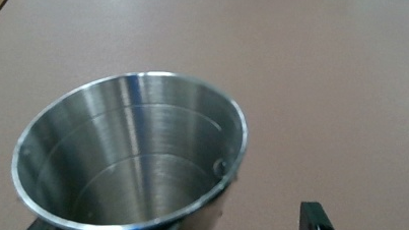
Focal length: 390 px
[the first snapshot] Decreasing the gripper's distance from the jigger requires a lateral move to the left.
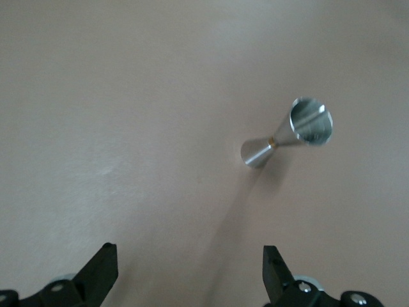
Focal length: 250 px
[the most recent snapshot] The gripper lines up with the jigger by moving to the right.
